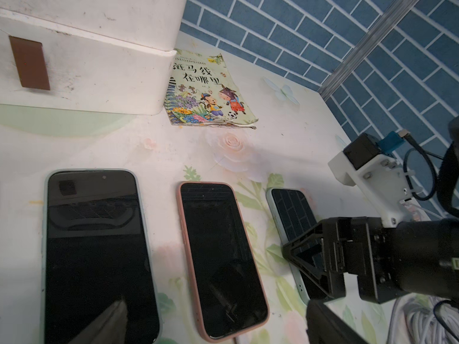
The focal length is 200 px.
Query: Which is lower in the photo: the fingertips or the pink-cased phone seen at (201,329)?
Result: the pink-cased phone seen at (201,329)
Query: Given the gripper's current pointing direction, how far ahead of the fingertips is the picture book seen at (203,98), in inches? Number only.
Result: 12.0
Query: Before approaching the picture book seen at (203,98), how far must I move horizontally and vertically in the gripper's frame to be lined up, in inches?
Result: left: 0.8, then up: 2.6
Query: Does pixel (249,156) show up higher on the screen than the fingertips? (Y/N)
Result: Y
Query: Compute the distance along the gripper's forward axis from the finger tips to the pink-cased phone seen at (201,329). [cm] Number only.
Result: 3.8
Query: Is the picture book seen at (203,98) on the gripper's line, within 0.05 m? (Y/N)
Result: N
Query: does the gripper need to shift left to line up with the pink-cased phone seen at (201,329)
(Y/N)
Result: Y
